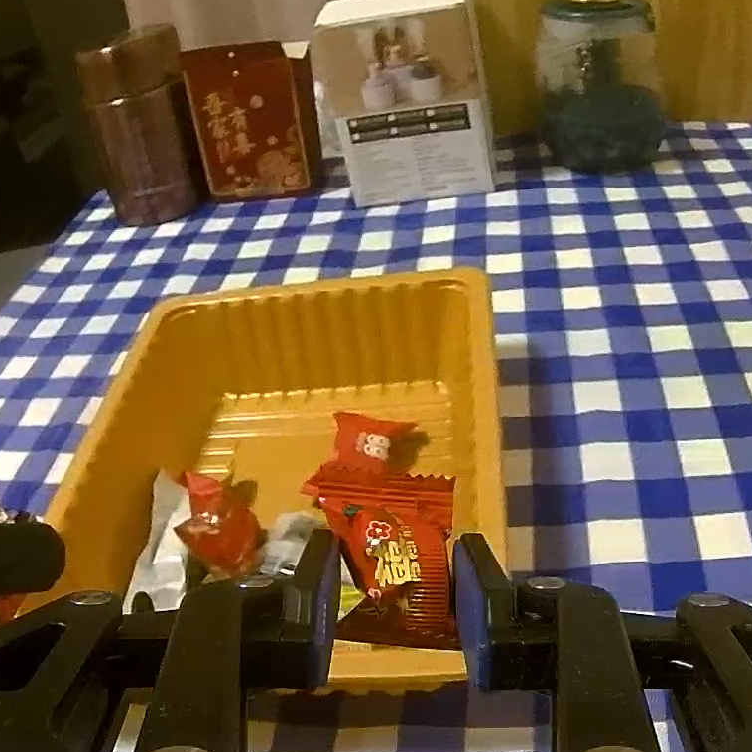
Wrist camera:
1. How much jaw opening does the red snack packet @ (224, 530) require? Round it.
3 cm
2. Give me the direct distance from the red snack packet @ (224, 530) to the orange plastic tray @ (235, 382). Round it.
17 cm
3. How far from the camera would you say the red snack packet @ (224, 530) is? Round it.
33 cm
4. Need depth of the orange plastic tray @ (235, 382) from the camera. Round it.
48 cm
